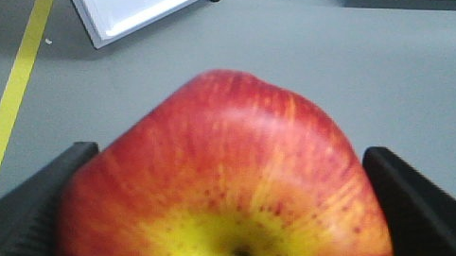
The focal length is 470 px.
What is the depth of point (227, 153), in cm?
9.0
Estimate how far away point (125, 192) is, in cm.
8.9
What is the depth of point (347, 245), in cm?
8.7
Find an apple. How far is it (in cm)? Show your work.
Location: (224, 199)
Endpoints: (69, 186), (371, 186)
Span in the image = 371 − 69 = 302 px
Physical span ≈ 6.1 cm
Distance = focal length × physical span ÷ span in the image = 470 × 6.1 ÷ 302 = 9.5 cm
